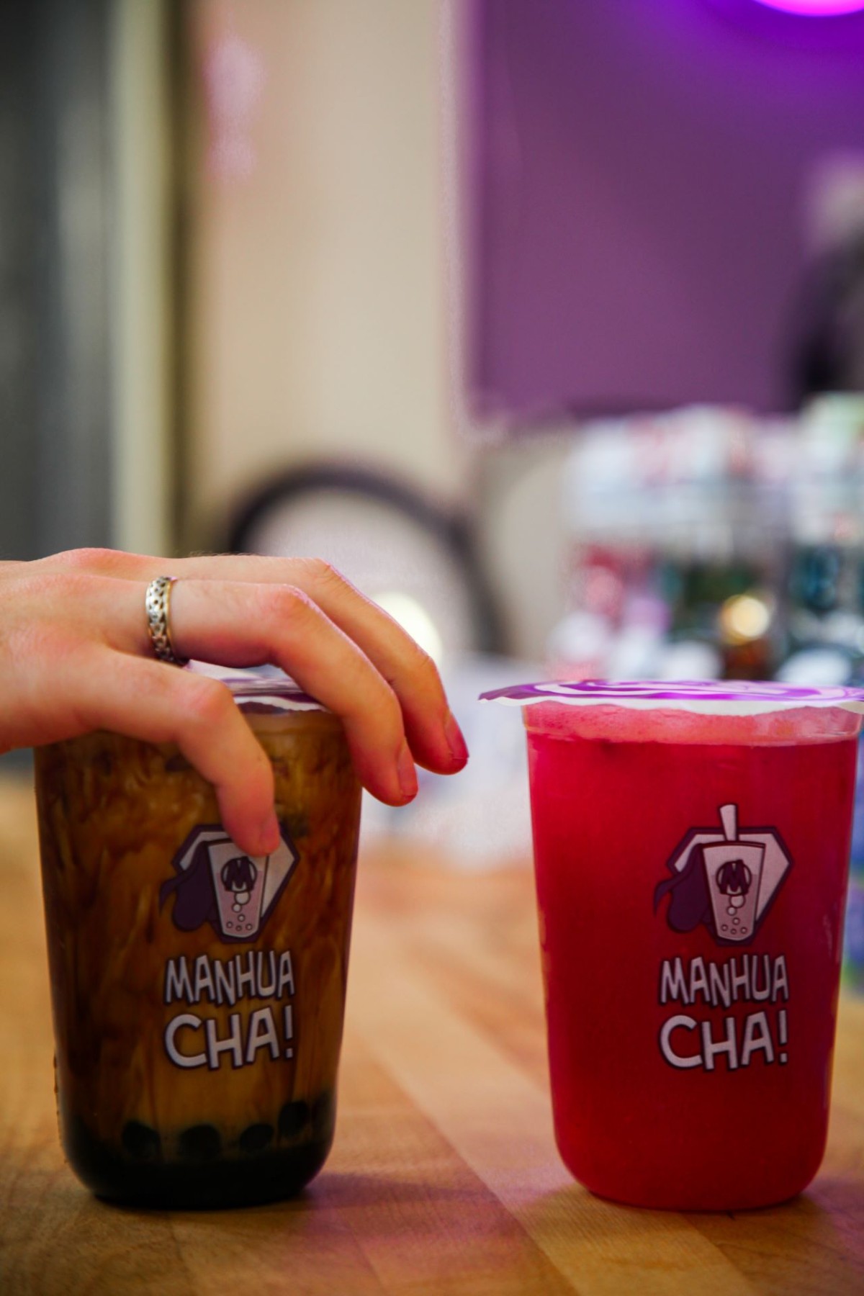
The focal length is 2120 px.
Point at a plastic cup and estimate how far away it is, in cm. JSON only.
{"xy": [196, 959], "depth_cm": 52.8}
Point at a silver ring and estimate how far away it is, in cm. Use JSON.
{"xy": [160, 620], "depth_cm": 52.7}
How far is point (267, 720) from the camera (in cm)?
53.2
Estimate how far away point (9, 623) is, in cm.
52.1
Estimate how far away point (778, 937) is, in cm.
53.9
